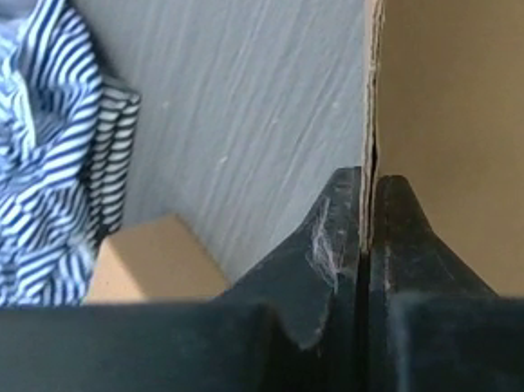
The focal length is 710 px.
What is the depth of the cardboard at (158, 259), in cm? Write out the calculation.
Actual span ≈ 7.9 cm
Edge pixels: (98, 262), (210, 257)
Span in pixels = √((210 − 98)² + (262 − 257)²) = 112 px
Depth = focal length × actual span / span in pixels = 710 × 7.9 / 112 = 50.1 cm
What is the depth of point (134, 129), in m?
0.564
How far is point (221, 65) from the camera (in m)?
0.476
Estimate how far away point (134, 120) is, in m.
0.557
